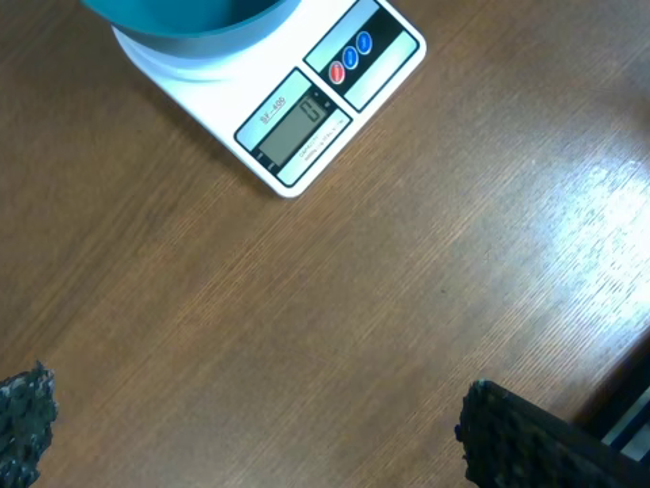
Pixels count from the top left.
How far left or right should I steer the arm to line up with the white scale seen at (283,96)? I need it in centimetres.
Close to 1.3 centimetres right.
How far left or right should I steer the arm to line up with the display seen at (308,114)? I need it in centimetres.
Close to 3.0 centimetres right.
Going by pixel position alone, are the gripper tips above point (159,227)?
No.
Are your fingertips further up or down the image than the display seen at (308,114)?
In the image, the fingertips appear further down.
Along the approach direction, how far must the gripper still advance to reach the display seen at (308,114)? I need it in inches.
Estimated 9.8 inches.
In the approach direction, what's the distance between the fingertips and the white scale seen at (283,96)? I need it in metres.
The white scale seen at (283,96) is 0.252 metres ahead.
